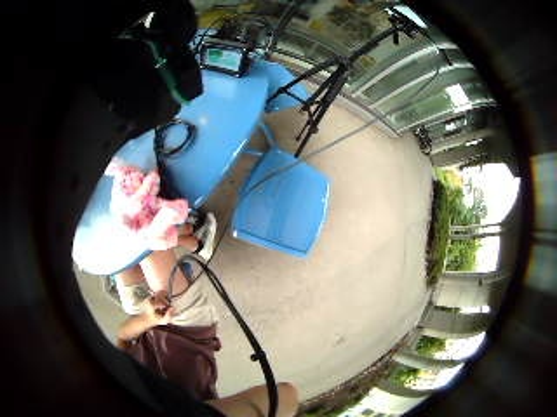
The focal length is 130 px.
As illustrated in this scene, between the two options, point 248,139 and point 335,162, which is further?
point 335,162

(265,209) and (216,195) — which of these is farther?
(216,195)

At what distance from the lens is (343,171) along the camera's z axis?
4.394ft

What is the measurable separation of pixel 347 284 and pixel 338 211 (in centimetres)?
83.7

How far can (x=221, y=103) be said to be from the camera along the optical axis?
0.235 m

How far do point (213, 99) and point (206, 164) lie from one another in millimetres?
165

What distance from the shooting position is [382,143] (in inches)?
68.72

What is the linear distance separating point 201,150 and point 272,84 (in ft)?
2.279

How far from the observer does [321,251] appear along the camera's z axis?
114.0 centimetres

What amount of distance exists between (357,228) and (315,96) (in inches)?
52.74

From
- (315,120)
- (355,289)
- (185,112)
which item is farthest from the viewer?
(355,289)

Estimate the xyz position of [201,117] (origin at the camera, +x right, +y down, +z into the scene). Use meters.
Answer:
(-0.171, -0.176, 0.215)

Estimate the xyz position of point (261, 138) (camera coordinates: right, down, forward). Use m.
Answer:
(-0.178, -0.541, 1.053)

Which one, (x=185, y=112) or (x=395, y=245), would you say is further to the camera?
(x=395, y=245)

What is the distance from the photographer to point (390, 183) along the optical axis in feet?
5.456

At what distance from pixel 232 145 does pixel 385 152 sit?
8.051 feet

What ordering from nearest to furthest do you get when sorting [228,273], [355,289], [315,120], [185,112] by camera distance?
[185,112], [315,120], [228,273], [355,289]

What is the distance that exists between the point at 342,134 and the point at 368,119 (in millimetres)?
835

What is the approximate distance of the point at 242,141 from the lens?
250 mm

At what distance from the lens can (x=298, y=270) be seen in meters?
1.051

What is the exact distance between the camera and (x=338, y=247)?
47.58 inches

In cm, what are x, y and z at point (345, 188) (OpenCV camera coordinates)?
(66.9, -13.4, 131.8)

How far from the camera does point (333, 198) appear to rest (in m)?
1.247
